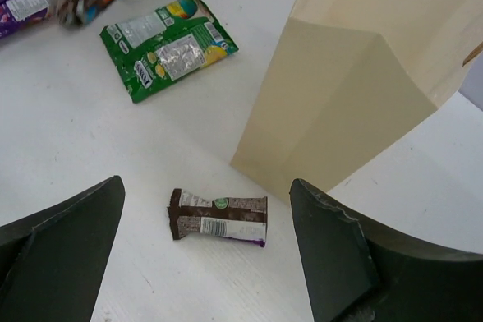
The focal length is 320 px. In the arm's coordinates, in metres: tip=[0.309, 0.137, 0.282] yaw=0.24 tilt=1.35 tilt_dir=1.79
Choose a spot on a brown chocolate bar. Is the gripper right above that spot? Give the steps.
Brown chocolate bar: at (239, 218)
Going straight down, the gripper lands at: (190, 259)
Gap right in the picture ≈ 0.055 m
Gap up in the picture ≈ 0.044 m
Picture right, in the arm's axes = (cos(yaw), sin(yaw)) = (cos(0.24), sin(0.24)) = (0.971, 0.238)
Picture up, in the arm's axes = (-sin(yaw), cos(yaw)) = (-0.238, 0.971)
Move = gap right × picture right + gap up × picture up = 0.055 × (0.971, 0.238) + 0.044 × (-0.238, 0.971) = (0.043, 0.056) m
Target = tip + move = (0.309, 0.137) + (0.043, 0.056) = (0.352, 0.193) m
Length of the move = √(0.043² + 0.056²) = 0.071 m
Lined up (within 0.02 m)? 0.071 ≥ 0.02, so no
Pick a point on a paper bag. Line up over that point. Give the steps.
Paper bag: at (381, 38)
Going straight down, the gripper lands at: (190, 259)
Gap right in the picture ≈ 0.093 m
Gap up in the picture ≈ 0.083 m
Picture right, in the arm's axes = (cos(yaw), sin(yaw)) = (cos(0.24), sin(0.24)) = (0.971, 0.238)
Picture up, in the arm's axes = (-sin(yaw), cos(yaw)) = (-0.238, 0.971)
Move = gap right × picture right + gap up × picture up = 0.093 × (0.971, 0.238) + 0.083 × (-0.238, 0.971) = (0.071, 0.103) m
Target = tip + move = (0.309, 0.137) + (0.071, 0.103) = (0.380, 0.240) m
Length of the move = √(0.071² + 0.103²) = 0.125 m
Lined up before moving (within 0.02 m)? 0.125 ≥ 0.02, so no
